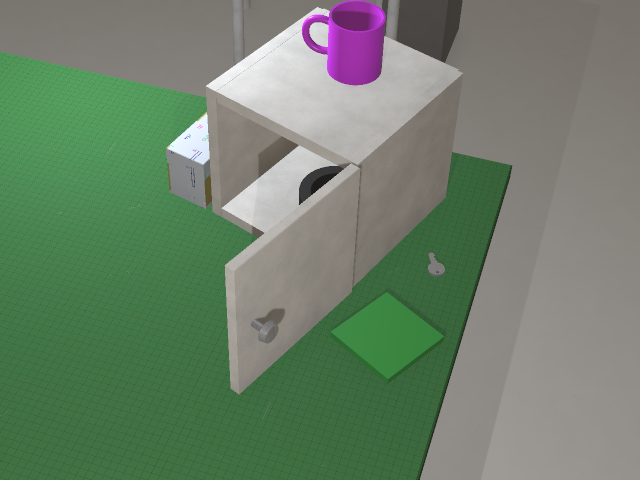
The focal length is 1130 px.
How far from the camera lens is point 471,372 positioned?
90.27 inches

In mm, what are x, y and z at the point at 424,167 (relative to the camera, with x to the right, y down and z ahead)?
(141, -98, 1524)

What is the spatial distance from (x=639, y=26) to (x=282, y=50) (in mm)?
1957

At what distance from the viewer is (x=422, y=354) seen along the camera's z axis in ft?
4.672

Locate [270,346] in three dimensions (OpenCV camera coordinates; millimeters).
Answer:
(-60, 130, 1383)

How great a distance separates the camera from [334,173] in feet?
5.285

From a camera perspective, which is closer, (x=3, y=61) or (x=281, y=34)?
(x=281, y=34)

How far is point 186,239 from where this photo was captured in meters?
1.567

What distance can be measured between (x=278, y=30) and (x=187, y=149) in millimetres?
1619

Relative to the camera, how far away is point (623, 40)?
3.135m

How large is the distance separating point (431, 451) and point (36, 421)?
997 millimetres

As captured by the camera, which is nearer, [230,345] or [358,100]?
[230,345]

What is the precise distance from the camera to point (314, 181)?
159.8 centimetres

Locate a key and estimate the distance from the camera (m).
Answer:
(435, 266), 1.538 m

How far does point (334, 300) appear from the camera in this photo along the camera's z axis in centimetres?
146.9

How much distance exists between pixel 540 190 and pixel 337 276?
1353 mm

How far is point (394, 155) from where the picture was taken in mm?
1425

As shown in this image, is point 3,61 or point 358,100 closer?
point 358,100
